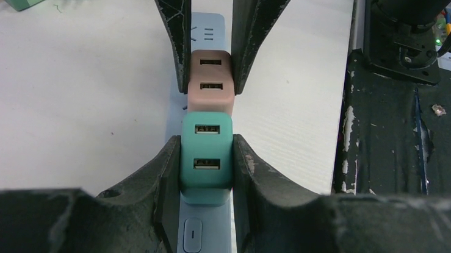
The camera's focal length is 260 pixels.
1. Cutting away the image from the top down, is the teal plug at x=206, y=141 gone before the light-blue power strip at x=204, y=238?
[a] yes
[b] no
[a] yes
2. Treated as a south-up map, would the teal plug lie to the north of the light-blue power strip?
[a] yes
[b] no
[b] no
